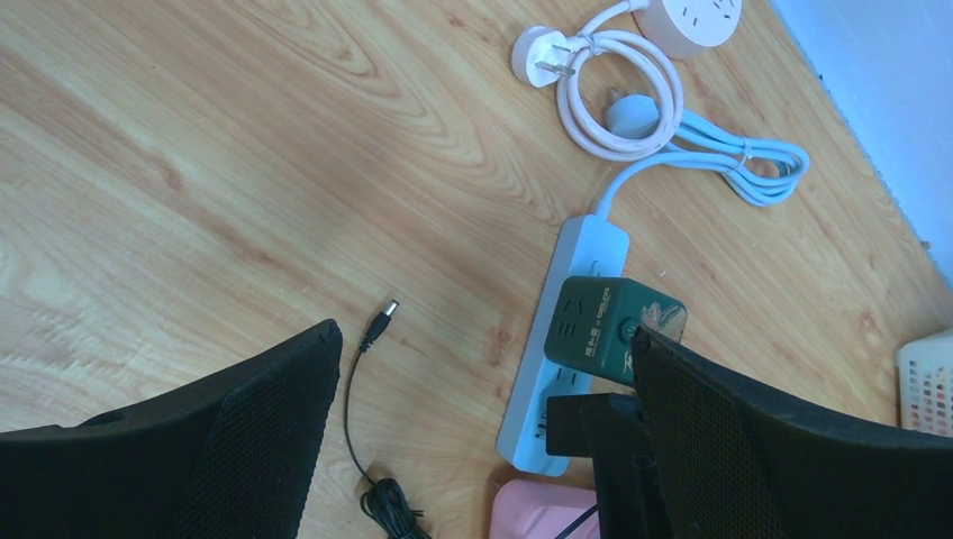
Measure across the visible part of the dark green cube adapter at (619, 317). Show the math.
Real size ≈ 5.5 cm
Edge pixels: (602, 376), (631, 279)
Size in the image = √((631 - 602)² + (376 - 279)²) = 101 px
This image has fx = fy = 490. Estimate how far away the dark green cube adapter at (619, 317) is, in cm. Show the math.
Distance = focal length × real size / size in the image = 490 × 5.5 / 101 = 26.7 cm
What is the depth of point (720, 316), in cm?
43.5
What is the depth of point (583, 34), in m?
0.339
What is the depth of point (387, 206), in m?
0.289
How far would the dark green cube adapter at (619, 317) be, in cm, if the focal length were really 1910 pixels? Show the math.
Distance = focal length × real size / size in the image = 1910 × 5.5 / 101 = 104.0 cm
